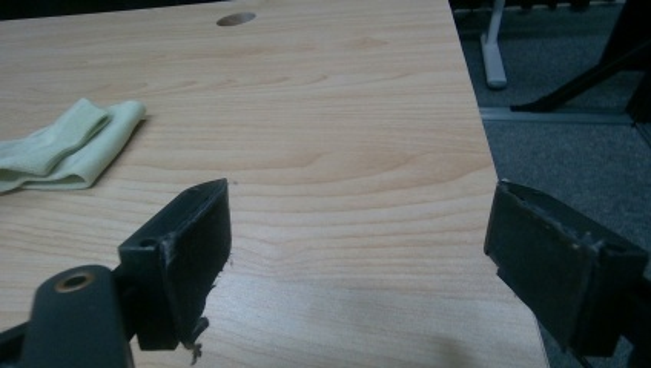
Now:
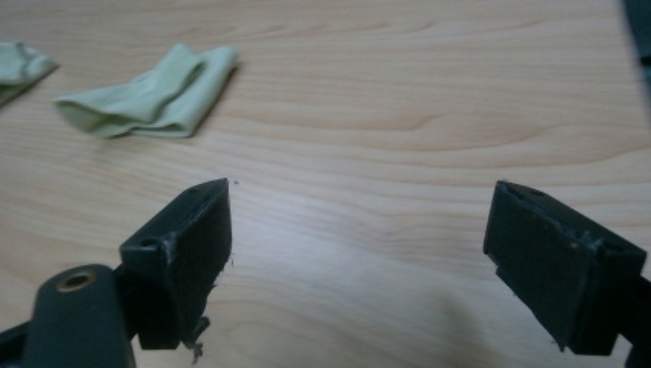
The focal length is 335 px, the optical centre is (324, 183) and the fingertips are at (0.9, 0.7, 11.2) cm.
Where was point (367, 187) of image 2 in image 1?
[262, 220]
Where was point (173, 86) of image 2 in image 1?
[74, 139]
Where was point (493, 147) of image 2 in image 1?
[372, 176]
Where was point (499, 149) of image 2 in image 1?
[377, 177]
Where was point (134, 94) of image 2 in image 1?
[28, 148]
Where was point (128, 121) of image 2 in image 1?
[19, 176]
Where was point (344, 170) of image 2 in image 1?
[241, 206]
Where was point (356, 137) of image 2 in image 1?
[254, 176]
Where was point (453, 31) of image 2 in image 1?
[342, 82]
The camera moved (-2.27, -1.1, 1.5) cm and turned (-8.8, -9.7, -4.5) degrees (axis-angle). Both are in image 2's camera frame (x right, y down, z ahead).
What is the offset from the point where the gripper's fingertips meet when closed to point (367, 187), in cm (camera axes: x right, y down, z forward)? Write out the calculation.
In image 1: (262, 220)
Lens distortion: small
Corrected for the turn = (262, 220) rotated by (8.8, 9.7, 4.5) degrees = (319, 165)
Parallax in x = 319 - 367 = -48 px
Pixels from centre = 319 - 324 = -5 px
Depth = (focal length * move right - pixels from centre * move ahead) / parallax = (335 * (-2.27) - (-5) * 1.5) / (-48) = (-760.45 - (-7.5)) / (-48) = -752.95 / (-48) = 15.7 cm
Right of the camera = (x - centre x) * depth / focal length = (367 - 324) * 15.7 / 335 = 2.0 cm
Down from the camera = (y - centre y) * depth / focal length = (187 - 183) * 15.7 / 335 = 0.2 cm
Offset = (right, down, depth) - fingertips = (2.0, 0.2, 15.7) - (0.9, 0.7, 11.2) = (1.1, -0.5, 4.5) cm
Between the fingers? no
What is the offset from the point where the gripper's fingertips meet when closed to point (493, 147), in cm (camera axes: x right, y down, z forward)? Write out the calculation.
In image 1: (372, 176)
Lens distortion: small
Corrected for the turn = (372, 176) rotated by (8.8, 9.7, 4.5) degrees = (436, 129)
Parallax in x = 436 - 493 = -57 px
Pixels from centre = 436 - 324 = 112 px
Depth = (focal length * move right - pixels from centre * move ahead) / parallax = (335 * (-2.27) - 112 * 1.5) / (-57) = (-760.45 - 168) / (-57) = -928.45 / (-57) = 16.3 cm
Right of the camera = (x - centre x) * depth / focal length = (493 - 324) * 16.3 / 335 = 8.2 cm
Down from the camera = (y - centre y) * depth / focal length = (147 - 183) * 16.3 / 335 = -1.8 cm
Offset = (right, down, depth) - fingertips = (8.2, -1.8, 16.3) - (0.9, 0.7, 11.2) = (7.3, -2.5, 5.1) cm
Between the fingers? no
